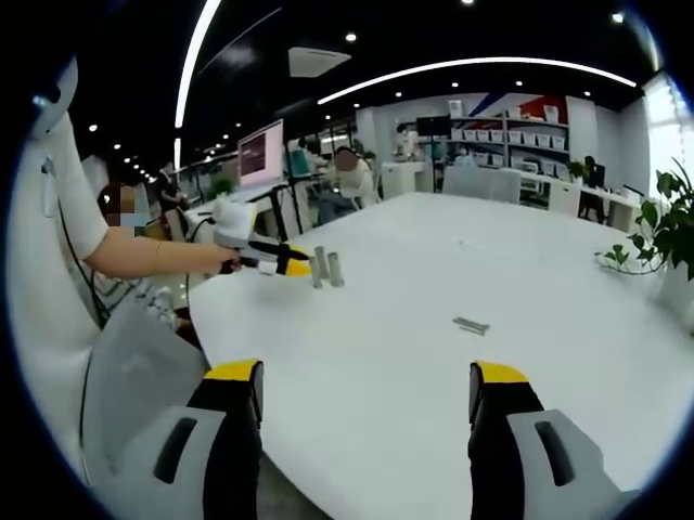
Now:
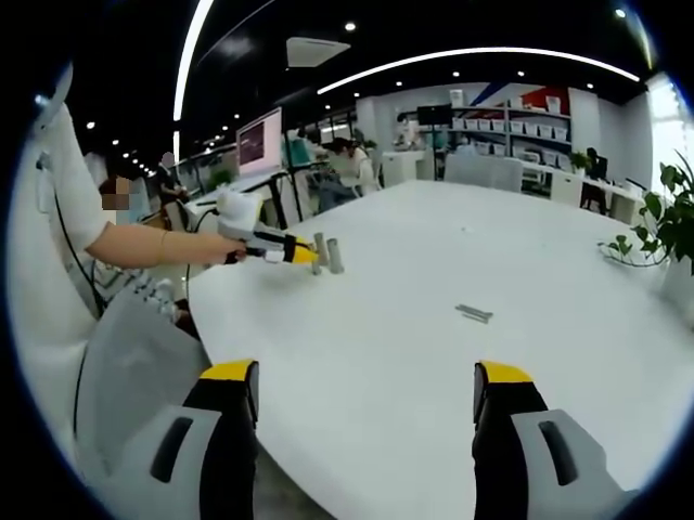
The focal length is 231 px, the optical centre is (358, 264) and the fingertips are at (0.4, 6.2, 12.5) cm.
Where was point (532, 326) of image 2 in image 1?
[529, 336]
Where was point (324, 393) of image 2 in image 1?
[324, 403]
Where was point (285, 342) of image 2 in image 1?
[285, 352]
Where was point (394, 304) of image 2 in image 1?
[393, 317]
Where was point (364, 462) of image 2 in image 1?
[364, 468]
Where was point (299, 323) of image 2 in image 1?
[300, 334]
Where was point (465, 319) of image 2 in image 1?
[463, 331]
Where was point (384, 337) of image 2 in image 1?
[383, 349]
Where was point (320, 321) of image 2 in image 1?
[320, 332]
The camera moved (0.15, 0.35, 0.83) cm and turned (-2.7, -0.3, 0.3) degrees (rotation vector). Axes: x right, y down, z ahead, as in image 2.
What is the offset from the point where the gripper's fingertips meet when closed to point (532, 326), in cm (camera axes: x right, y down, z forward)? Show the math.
Same point in image 1: (529, 336)
Lens distortion: too large to triangulate
Depth by eye ≈ 24.2 cm
Right of the camera ≈ 24.0 cm
Down from the camera ≈ 8.6 cm
Offset = (right, down, depth) − fingertips = (24.0, 8.6, 24.2) − (0.4, 6.2, 12.5) = (23.6, 2.4, 11.7) cm
Is that point where the fingertips would close? no
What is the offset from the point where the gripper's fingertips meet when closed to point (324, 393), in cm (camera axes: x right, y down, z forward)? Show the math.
Same point in image 1: (324, 403)
Lens distortion: too large to triangulate
Depth by eye ≈ 21.9 cm
Right of the camera ≈ -3.6 cm
Down from the camera ≈ 14.0 cm
Offset = (right, down, depth) − fingertips = (-3.6, 14.0, 21.9) − (0.4, 6.2, 12.5) = (-4.0, 7.8, 9.4) cm
Is that point where the fingertips would close? no
